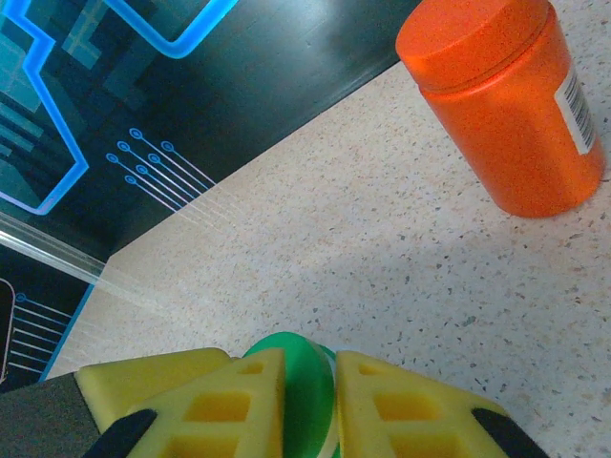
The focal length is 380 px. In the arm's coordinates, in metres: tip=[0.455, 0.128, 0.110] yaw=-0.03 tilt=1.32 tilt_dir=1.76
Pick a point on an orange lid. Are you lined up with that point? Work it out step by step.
Orange lid: pixel (452, 42)
Where the gripper would land if lowered straight down: (312, 371)
Gap right in the image ≈ 0.066 m
Gap up in the image ≈ 0.092 m
Image right, in the arm's axes = (cos(yaw), sin(yaw)) = (cos(-0.03), sin(-0.03)) = (1.000, -0.030)
Image up, in the arm's axes = (-sin(yaw), cos(yaw)) = (0.030, 1.000)
Move = gap right × image right + gap up × image up = 0.066 × (1.000, -0.030) + 0.092 × (0.030, 1.000) = (0.069, 0.090) m
Goal = tip + move = (0.455, 0.128) + (0.069, 0.090) = (0.524, 0.218) m
Length of the move = √(0.069² + 0.090²) = 0.113 m
Lined up (within 0.02 m)? 0.113 ≥ 0.02, so no
